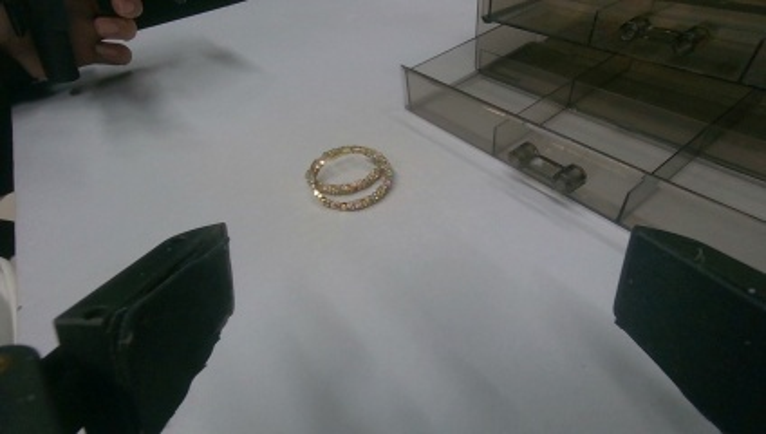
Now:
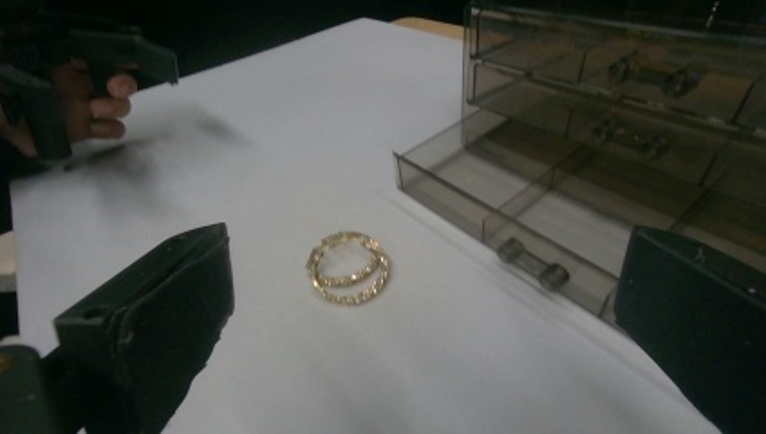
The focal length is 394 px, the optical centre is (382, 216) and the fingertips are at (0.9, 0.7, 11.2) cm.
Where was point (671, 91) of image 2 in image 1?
out of view
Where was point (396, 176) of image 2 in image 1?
[404, 95]
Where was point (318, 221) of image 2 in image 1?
[321, 137]
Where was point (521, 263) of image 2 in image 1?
[534, 165]
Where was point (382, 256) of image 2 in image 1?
[385, 166]
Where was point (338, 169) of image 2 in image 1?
[344, 91]
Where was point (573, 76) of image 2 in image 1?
out of view
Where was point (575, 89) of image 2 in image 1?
out of view
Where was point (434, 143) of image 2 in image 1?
[447, 57]
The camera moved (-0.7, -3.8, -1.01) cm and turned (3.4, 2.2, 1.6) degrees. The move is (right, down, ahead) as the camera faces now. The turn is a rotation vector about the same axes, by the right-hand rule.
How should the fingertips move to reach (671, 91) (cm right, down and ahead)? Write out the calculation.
In image 1: out of view, so can't triangulate
Estimated depth ≈ 18.1 cm
Right of the camera = (x − centre x) × depth ÷ focal length = (671 − 382) × 18.1 ÷ 394 = 13.3 cm
Down from the camera = (y − centre y) × depth ÷ focal length = (91 − 216) × 18.1 ÷ 394 = -5.7 cm
From the fingertips = (right, down, depth) − fingertips = (13.3, -5.7, 18.1) − (0.9, 0.7, 11.2) = (12.4, -6.4, 6.9) cm
If I closed now, would that point be between the fingertips? no
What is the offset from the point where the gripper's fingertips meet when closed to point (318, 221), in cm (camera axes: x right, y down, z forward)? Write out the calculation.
In image 1: (321, 137)
Lens distortion: small
With the camera's turn undone = (321, 137) rotated by (-3.4, -2.2, -1.6) degrees = (304, 163)
Parallax in y = 163 − 221 = -58 px
Pixels from centre = 163 − 216 = -53 px
Depth = (focal length × move down − pixels from centre × move ahead) ÷ parallax = (394 × (-3.8) − (-53) × (-1.01)) ÷ (-58) = (-1497.2 − 53.53) ÷ (-58) = -1550.73 ÷ (-58) = 26.7 cm
Right of the camera = (x − centre x) × depth ÷ focal length = (318 − 382) × 26.7 ÷ 394 = -4.3 cm
Down from the camera = (y − centre y) × depth ÷ focal length = (221 − 216) × 26.7 ÷ 394 = 0.3 cm
From the fingertips = (right, down, depth) − fingertips = (-4.3, 0.3, 26.7) − (0.9, 0.7, 11.2) = (-5.2, -0.4, 15.5) cm
If I closed now, would that point be between the fingertips? no
